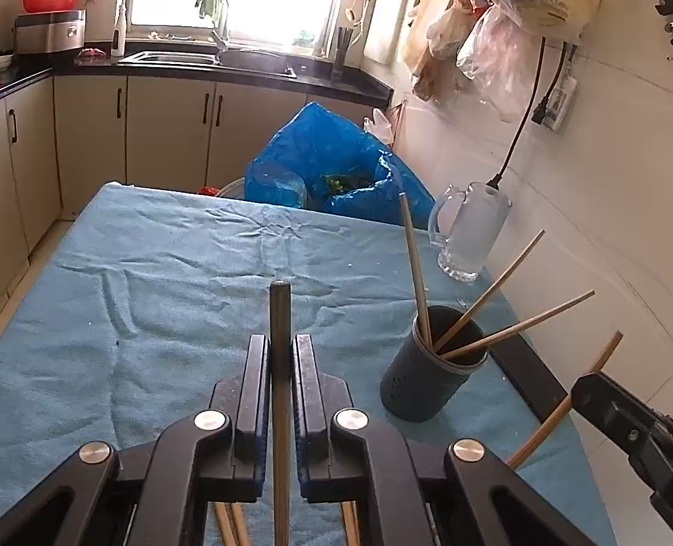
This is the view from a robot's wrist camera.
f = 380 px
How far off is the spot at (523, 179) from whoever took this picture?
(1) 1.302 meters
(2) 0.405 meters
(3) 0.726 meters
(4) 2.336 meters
(3) 0.726 meters
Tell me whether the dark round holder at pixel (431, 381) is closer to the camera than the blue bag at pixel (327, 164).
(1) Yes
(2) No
(1) Yes
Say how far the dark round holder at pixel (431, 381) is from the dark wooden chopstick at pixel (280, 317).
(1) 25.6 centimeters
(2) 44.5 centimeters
(1) 25.6 centimeters
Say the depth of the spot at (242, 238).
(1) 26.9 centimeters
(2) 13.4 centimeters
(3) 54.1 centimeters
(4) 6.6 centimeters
(3) 54.1 centimeters
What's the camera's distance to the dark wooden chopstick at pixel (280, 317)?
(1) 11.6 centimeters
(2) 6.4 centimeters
(1) 11.6 centimeters
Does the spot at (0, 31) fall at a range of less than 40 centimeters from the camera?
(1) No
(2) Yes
(1) No
